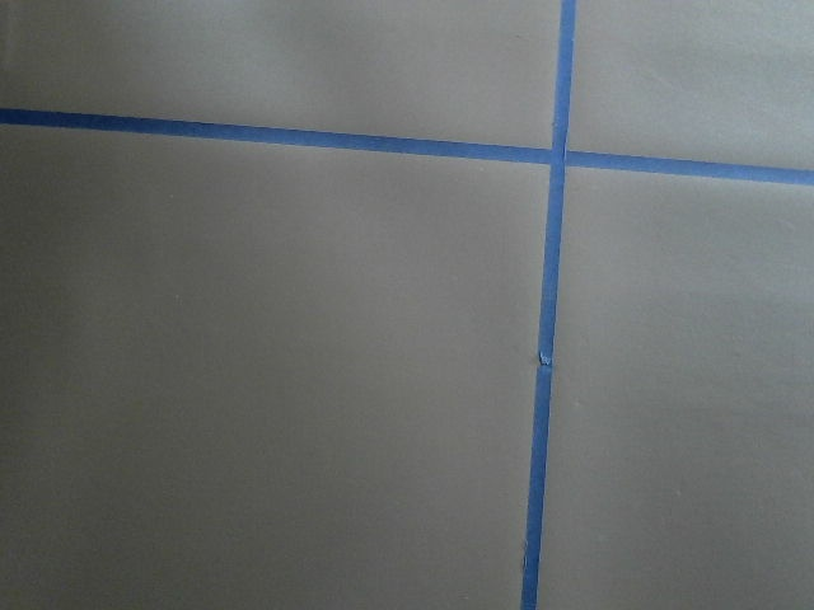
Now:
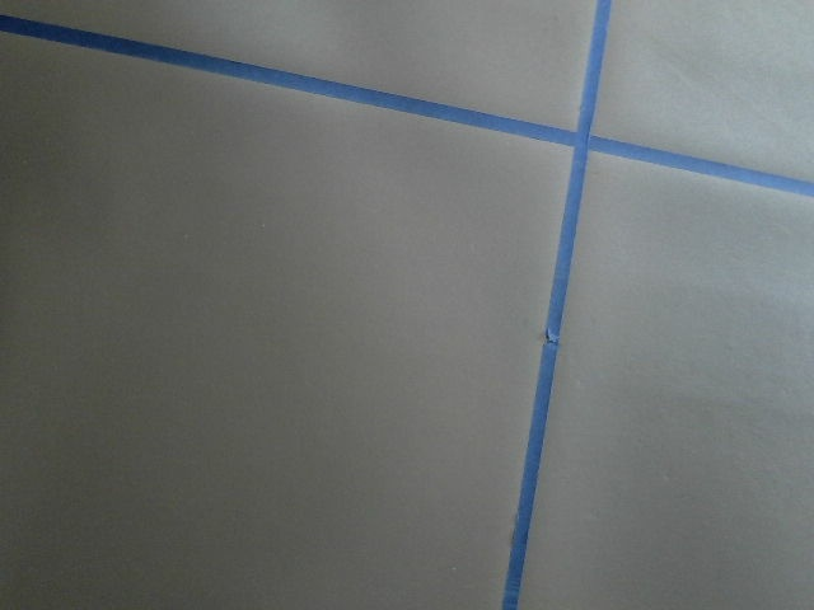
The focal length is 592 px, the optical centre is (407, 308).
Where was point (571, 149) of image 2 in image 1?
[548, 167]
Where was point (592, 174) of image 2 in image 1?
[571, 190]
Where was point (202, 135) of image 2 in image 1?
[182, 198]
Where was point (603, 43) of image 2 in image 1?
[571, 55]
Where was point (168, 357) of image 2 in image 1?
[170, 415]
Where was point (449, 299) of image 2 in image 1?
[437, 332]
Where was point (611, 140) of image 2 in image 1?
[588, 153]
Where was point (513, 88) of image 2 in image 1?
[482, 113]
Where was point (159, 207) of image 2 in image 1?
[149, 272]
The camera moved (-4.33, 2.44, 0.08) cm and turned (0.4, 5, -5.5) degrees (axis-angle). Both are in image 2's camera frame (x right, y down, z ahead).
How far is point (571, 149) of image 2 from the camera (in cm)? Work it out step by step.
Match in image 1: (548, 167)
Lens distortion: small
Corrected for the turn = (548, 167) rotated by (-0.4, -5, 5.5) degrees = (507, 185)
Shift in x = 507 - 571 = -64 px
Pixels from centre = 507 - 407 = 100 px
Depth = (focal length * move right - pixels from centre * move ahead) / shift = (592 * (-4.33) - 100 * 0.08) / (-64) = (-2563.36 - 8) / (-64) = -2571.36 / (-64) = 40.2 cm
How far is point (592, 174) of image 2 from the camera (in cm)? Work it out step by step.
Match in image 1: (571, 190)
Lens distortion: small
Corrected for the turn = (571, 190) rotated by (-0.4, -5, 5.5) degrees = (526, 210)
Shift in x = 526 - 592 = -66 px
Pixels from centre = 526 - 407 = 119 px
Depth = (focal length * move right - pixels from centre * move ahead) / shift = (592 * (-4.33) - 119 * 0.08) / (-66) = (-2563.36 - 9.52) / (-66) = -2572.88 / (-66) = 39.0 cm
